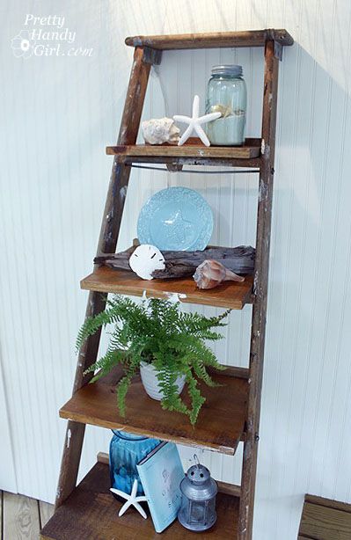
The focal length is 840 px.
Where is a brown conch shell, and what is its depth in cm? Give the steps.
Position in the image: (214, 274)
Opposite edges: (193, 274), (244, 278)
Span in the image = √((244 - 193)² + (278 - 274)²) = 51 px
Actual span ≈ 10.9 cm
Distance = focal length × actual span / span in the image = 840 × 10.9 / 51 = 179.5 cm
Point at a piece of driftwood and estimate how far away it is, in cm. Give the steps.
Position in the image: (189, 261)
Opposite edges: (96, 263), (254, 258)
Span in the image = √((254 - 96)² + (263 - 258)²) = 158 px
Actual span ≈ 36.0 cm
Distance = focal length × actual span / span in the image = 840 × 36.0 / 158 = 191.4 cm
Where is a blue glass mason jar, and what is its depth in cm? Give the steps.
Position in the image: (227, 105)
Opposite edges: (226, 145), (227, 65)
Span in the image = √((227 - 226)² + (145 - 65)²) = 80 px
Actual span ≈ 17.5 cm
Distance = focal length × actual span / span in the image = 840 × 17.5 / 80 = 183.8 cm
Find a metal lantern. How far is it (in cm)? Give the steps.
Position in the image: (198, 499)
Opposite edges: (196, 456), (197, 529)
Span in the image = √((197 - 196)² + (529 - 456)²) = 73 px
Actual span ≈ 17.2 cm
Distance = focal length × actual span / span in the image = 840 × 17.2 / 73 = 197.9 cm
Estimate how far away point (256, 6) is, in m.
2.01
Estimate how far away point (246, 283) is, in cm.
187.0
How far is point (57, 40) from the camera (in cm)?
222.1
